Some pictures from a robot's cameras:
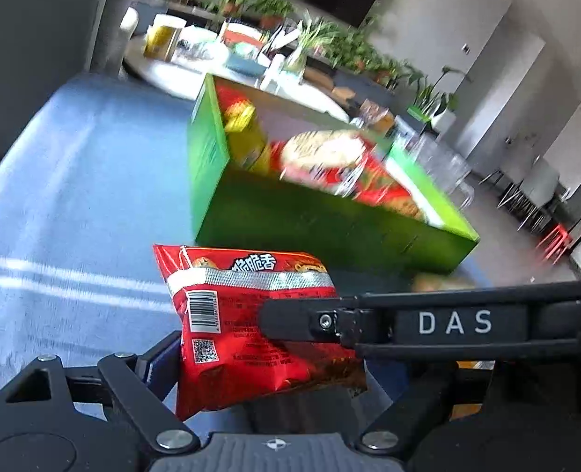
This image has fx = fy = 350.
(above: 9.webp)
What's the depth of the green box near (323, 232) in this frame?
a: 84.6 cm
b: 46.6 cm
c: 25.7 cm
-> c
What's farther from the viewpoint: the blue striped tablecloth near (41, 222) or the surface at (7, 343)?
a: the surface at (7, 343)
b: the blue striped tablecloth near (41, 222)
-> b
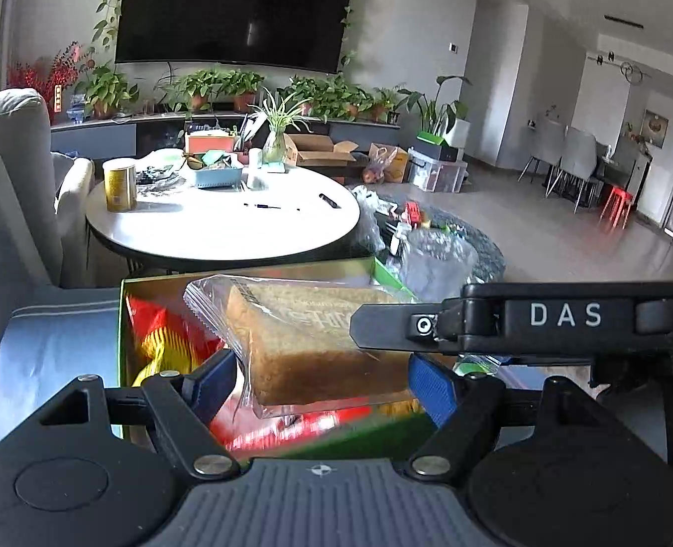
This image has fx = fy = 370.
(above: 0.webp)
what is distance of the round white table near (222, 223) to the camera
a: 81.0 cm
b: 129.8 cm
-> a
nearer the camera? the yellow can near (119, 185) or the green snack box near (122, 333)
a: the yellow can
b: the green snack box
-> b
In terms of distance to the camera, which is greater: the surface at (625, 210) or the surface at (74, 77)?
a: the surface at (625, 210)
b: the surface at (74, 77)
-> a
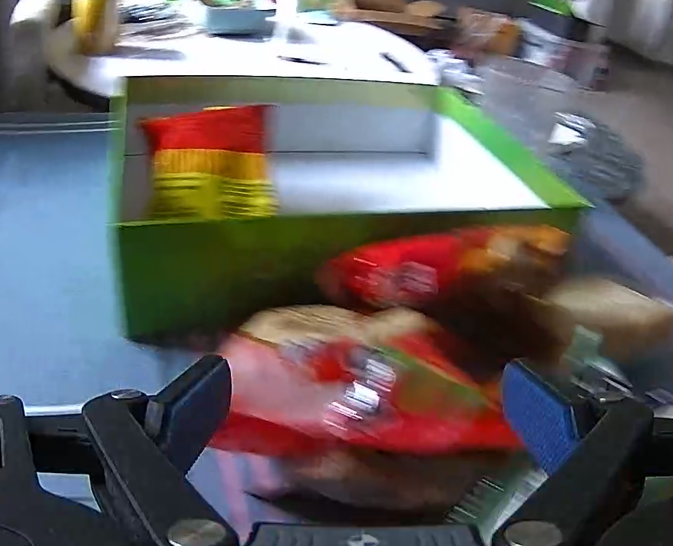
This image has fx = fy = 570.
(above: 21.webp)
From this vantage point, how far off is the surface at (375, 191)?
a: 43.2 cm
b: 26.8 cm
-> a
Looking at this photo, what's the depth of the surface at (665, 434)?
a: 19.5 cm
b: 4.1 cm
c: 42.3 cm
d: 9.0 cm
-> d
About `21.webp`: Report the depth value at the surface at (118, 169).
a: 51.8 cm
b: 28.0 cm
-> b
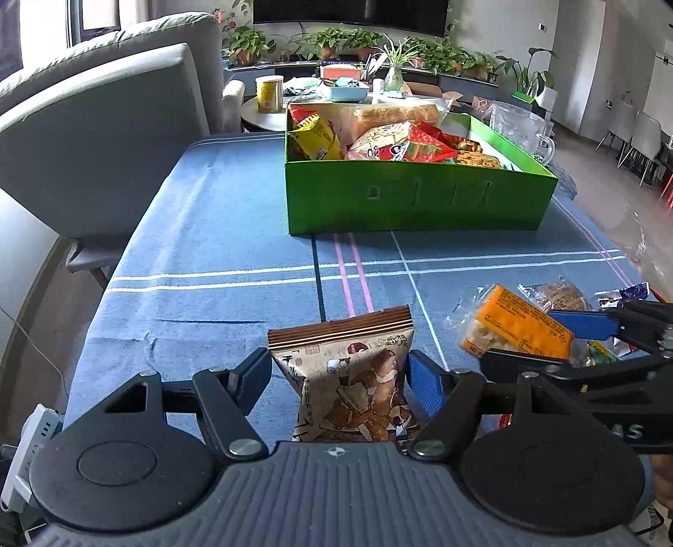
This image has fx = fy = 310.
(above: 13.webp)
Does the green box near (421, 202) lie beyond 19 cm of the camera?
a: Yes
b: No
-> a
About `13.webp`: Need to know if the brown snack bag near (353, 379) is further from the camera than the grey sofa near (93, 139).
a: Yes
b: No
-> b
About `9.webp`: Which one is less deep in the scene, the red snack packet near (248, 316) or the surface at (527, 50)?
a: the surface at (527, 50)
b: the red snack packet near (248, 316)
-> b
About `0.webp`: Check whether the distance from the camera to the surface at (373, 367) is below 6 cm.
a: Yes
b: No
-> b
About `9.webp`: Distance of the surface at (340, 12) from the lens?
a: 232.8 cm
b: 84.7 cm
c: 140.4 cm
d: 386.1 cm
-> a
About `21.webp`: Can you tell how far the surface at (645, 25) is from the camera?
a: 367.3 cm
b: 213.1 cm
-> a
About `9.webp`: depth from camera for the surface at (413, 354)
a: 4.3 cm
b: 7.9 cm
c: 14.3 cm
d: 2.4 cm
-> b
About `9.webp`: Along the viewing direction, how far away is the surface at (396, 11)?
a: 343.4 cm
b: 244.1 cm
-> b
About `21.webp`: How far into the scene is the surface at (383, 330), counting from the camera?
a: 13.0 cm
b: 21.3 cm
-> b
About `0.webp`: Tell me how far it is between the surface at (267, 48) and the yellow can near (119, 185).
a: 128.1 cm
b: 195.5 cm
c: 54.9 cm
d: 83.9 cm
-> b
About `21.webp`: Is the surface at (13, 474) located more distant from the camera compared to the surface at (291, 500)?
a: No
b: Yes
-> a
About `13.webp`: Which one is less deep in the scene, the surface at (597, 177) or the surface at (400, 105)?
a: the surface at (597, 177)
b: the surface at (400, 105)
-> b
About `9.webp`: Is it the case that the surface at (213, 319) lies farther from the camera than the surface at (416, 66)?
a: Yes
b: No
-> b
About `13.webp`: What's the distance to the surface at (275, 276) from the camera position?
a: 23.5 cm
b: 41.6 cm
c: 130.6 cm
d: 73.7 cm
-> a
